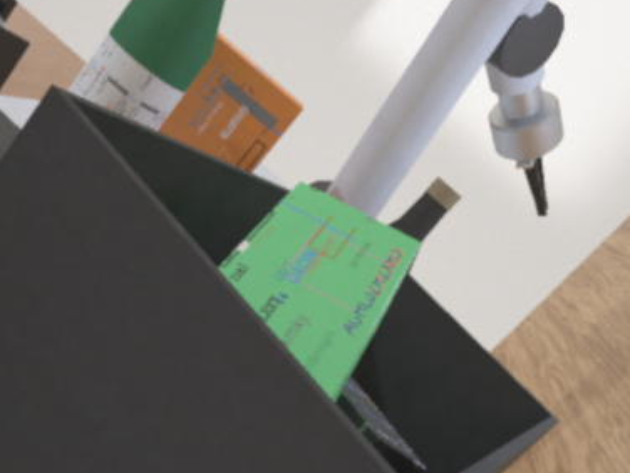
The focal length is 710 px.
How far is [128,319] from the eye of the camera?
235mm

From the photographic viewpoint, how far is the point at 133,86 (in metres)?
0.554

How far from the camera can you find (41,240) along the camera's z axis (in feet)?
0.841

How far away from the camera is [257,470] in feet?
0.678

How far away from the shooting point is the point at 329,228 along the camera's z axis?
0.352m

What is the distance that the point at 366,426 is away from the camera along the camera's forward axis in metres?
0.363

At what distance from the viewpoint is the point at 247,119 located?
2.185ft

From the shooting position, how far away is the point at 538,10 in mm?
761

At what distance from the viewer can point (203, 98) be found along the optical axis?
2.167ft
